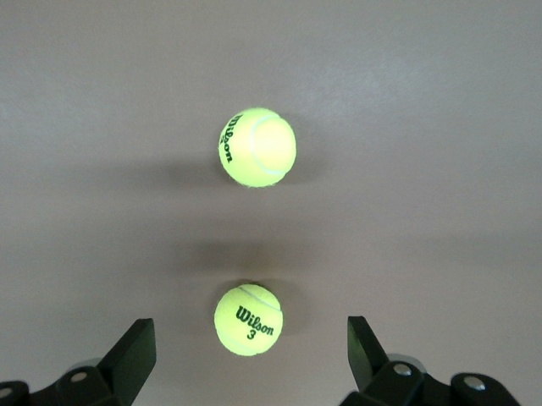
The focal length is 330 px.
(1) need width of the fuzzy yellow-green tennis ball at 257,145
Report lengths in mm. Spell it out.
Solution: sixty-five millimetres
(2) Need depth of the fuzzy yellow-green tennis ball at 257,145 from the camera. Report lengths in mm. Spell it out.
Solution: two hundred sixty-seven millimetres
